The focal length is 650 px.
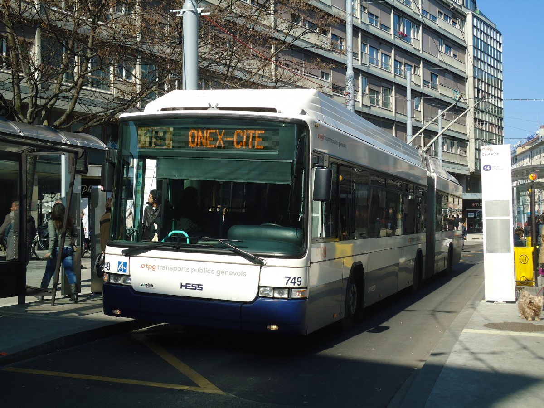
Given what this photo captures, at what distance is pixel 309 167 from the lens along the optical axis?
7.25 meters

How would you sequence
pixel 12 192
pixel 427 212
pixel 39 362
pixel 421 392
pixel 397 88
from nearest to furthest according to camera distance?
pixel 421 392, pixel 39 362, pixel 12 192, pixel 427 212, pixel 397 88

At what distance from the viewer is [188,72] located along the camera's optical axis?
12.0 m

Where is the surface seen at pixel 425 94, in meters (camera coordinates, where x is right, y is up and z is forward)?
(12.81, 9.15, 54.38)

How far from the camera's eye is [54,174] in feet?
37.1

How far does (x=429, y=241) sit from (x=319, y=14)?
26.7 ft

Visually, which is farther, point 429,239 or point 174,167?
point 429,239

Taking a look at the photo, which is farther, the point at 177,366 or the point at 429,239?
the point at 429,239

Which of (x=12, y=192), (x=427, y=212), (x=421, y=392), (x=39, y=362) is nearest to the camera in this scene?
(x=421, y=392)

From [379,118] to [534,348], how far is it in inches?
1646

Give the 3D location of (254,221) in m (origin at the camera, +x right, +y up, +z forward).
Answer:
(-0.19, -0.19, 7.17)

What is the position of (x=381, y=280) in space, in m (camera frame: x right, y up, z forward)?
(1.85, -1.29, 10.97)

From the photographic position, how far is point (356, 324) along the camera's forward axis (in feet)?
33.3

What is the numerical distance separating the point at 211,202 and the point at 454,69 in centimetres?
5756

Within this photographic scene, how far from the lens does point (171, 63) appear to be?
1641 cm

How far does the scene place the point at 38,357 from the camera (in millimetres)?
7129

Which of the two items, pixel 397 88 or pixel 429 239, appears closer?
pixel 429 239

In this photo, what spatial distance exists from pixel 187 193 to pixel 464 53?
6196 centimetres

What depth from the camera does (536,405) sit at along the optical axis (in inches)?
214

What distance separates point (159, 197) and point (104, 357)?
1.87 metres

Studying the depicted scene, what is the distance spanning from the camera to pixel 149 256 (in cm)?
741

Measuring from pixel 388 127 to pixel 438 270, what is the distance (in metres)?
33.5

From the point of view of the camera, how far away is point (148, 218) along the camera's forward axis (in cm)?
749
